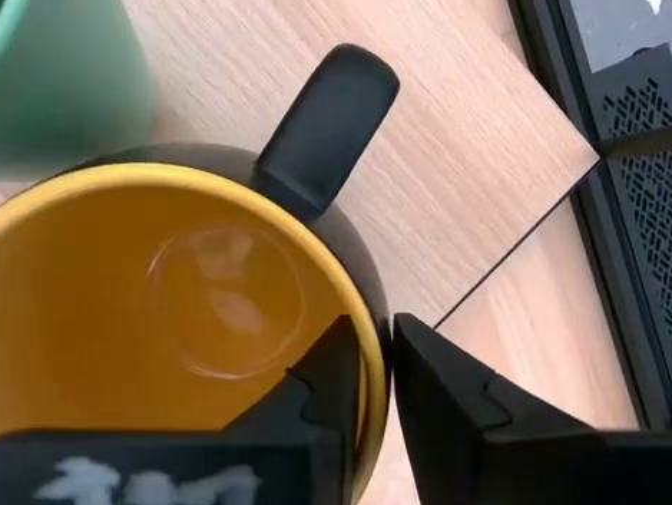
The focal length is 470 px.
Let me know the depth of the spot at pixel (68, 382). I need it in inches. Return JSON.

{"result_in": 4.8}

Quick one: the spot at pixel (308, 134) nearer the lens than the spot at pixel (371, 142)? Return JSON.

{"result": true}

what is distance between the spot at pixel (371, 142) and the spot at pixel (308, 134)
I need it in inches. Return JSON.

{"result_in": 4.1}

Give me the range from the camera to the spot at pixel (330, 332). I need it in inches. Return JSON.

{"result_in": 3.6}

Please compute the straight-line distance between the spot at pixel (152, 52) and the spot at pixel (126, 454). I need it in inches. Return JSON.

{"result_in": 7.4}

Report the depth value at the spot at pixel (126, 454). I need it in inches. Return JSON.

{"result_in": 1.4}

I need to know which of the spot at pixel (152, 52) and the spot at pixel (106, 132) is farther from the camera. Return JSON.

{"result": "spot at pixel (152, 52)"}

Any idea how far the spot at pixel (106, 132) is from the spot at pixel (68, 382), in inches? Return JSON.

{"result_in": 2.7}

